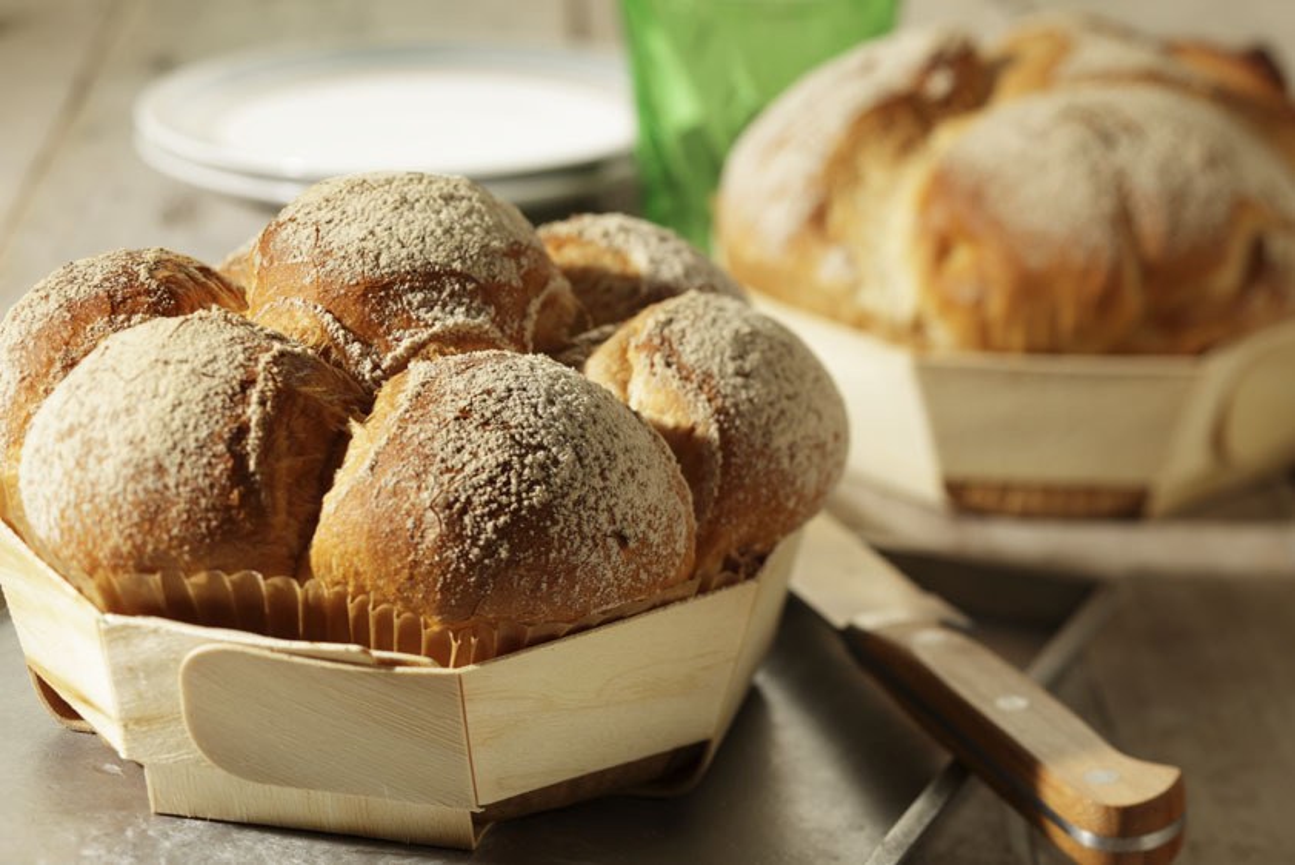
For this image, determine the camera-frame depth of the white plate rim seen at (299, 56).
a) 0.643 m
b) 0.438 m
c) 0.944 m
c
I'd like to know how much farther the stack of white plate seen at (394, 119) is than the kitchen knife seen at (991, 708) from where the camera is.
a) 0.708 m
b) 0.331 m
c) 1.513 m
b
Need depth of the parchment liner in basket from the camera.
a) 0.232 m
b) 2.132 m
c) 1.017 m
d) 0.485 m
d
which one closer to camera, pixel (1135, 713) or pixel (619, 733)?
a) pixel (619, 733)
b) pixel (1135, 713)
a
